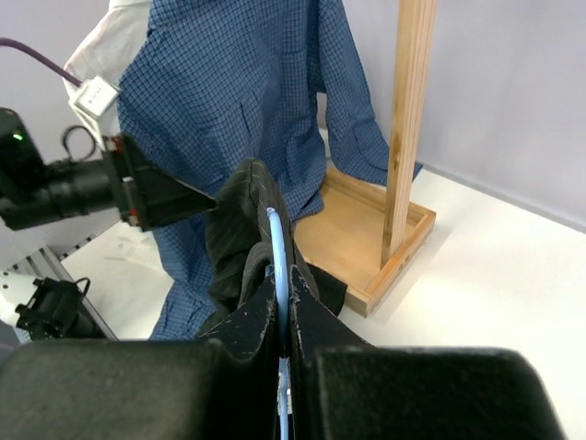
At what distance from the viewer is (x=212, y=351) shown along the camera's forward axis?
34mm

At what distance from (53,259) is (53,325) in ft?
1.049

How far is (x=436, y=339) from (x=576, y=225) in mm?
378

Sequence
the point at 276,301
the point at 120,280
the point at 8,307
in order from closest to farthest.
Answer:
1. the point at 276,301
2. the point at 8,307
3. the point at 120,280

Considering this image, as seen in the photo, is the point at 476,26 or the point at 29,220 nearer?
the point at 29,220

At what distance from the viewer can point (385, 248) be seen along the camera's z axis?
612 mm

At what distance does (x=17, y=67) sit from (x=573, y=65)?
94.1 cm

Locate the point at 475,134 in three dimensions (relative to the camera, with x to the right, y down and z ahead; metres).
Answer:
(0.374, -0.175, 0.735)

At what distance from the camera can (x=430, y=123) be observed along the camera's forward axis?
0.793 metres

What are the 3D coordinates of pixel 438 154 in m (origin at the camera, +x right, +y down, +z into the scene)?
(0.335, -0.151, 0.831)

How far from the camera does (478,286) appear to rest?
2.038 feet

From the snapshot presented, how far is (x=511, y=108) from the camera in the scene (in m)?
0.655

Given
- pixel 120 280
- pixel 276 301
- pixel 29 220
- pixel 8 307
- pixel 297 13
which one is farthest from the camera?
pixel 120 280

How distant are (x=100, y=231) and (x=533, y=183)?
37.74 inches

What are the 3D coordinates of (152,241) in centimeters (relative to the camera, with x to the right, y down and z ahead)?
(-31.0, 4.7, 79.3)

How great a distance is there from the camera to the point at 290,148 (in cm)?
80.0

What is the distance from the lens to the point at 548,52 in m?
0.564

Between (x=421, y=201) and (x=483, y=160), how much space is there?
154mm

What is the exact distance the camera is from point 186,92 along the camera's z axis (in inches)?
20.69

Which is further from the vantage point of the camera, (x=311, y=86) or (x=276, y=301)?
(x=311, y=86)

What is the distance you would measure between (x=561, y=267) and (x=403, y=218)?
0.311m

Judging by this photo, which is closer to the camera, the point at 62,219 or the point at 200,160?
the point at 62,219

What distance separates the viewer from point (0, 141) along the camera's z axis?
0.308 metres
